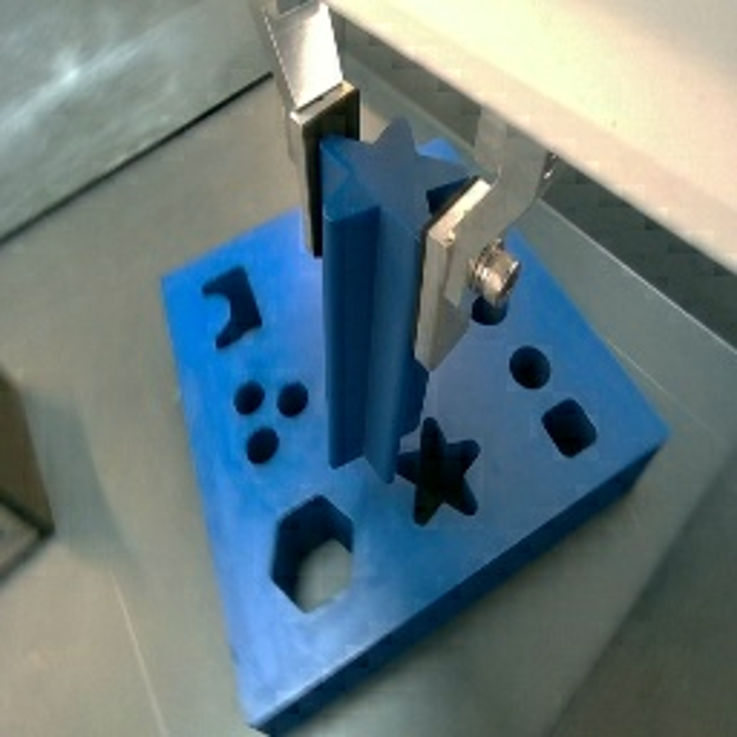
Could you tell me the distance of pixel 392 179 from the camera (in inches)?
4.80

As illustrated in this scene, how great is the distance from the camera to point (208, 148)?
47.0 centimetres

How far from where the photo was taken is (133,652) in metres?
0.25

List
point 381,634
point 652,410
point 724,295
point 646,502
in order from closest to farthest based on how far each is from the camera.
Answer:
point 381,634 < point 652,410 < point 646,502 < point 724,295

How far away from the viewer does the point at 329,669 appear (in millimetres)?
195

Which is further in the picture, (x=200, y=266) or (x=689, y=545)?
(x=200, y=266)

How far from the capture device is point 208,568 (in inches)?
10.68

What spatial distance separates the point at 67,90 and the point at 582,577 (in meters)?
0.55

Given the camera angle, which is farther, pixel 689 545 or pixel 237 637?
pixel 689 545

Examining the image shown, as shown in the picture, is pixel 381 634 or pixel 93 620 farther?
pixel 93 620

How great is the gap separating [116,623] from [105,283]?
230 mm

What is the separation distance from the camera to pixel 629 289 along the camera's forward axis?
1.092 ft

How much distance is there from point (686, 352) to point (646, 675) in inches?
6.93

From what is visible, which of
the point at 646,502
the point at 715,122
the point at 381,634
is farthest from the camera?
the point at 646,502

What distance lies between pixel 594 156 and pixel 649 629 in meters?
0.22

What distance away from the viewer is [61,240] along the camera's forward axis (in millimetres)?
427

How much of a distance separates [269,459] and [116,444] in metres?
0.13

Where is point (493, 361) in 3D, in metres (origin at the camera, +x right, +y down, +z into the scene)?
(0.076, -0.003, 0.257)

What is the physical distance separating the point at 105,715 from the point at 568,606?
0.26 m

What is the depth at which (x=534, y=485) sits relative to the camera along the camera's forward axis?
0.22 metres

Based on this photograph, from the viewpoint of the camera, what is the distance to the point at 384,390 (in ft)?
0.51

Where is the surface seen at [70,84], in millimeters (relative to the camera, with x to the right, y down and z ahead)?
(-292, -215, 448)

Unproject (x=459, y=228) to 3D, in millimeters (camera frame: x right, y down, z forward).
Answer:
(23, -24, 104)
